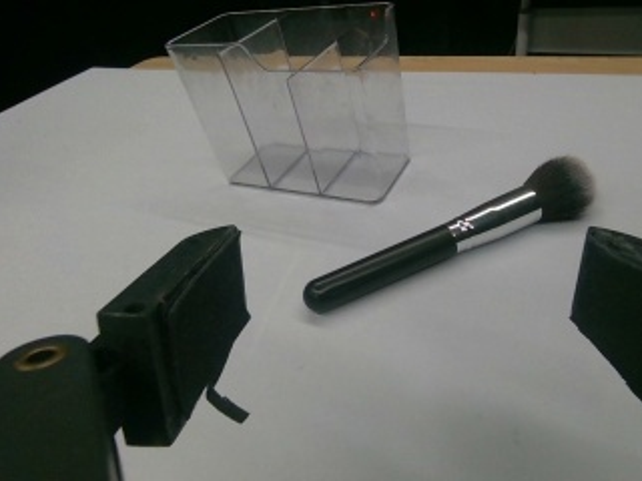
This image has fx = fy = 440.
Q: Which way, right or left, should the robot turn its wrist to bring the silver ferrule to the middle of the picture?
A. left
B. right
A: B.
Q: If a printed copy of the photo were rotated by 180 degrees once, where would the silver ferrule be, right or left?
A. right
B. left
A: B.
